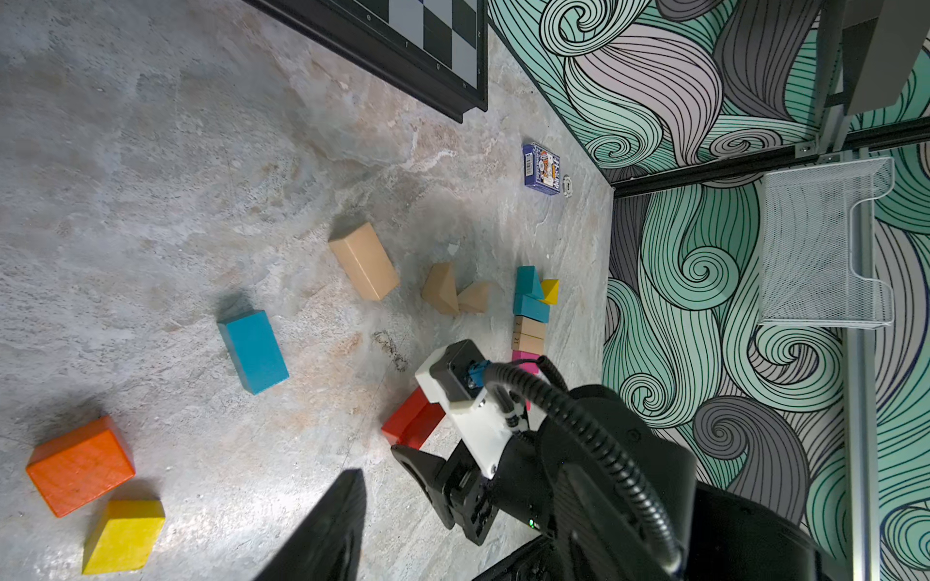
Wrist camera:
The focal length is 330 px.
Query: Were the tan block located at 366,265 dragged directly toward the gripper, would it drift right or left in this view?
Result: Right
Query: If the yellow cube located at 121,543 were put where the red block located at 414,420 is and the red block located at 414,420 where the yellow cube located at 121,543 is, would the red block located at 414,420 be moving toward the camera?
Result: Yes
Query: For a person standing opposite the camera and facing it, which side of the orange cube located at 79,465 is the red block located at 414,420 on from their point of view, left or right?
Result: Left
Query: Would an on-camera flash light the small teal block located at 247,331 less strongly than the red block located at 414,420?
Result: No
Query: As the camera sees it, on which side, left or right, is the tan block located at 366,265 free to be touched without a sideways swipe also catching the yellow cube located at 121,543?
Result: Right
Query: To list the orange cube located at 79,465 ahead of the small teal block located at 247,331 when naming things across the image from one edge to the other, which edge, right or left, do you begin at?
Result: Left
